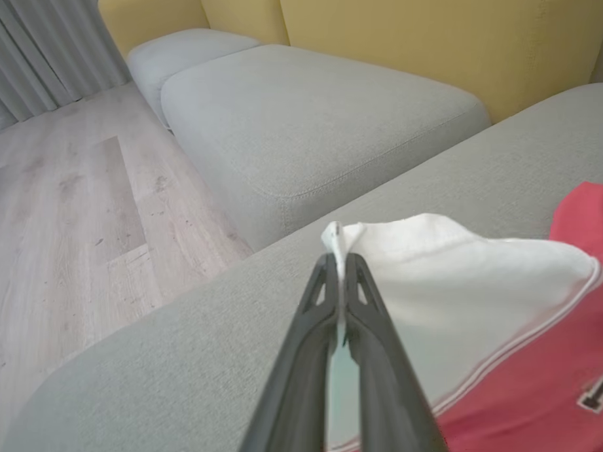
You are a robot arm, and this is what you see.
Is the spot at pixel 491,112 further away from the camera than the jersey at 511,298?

yes

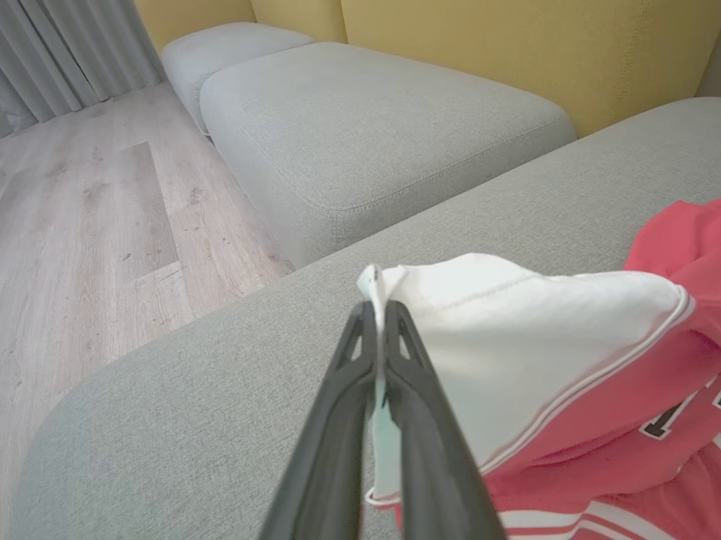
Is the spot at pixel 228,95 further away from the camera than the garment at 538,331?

yes

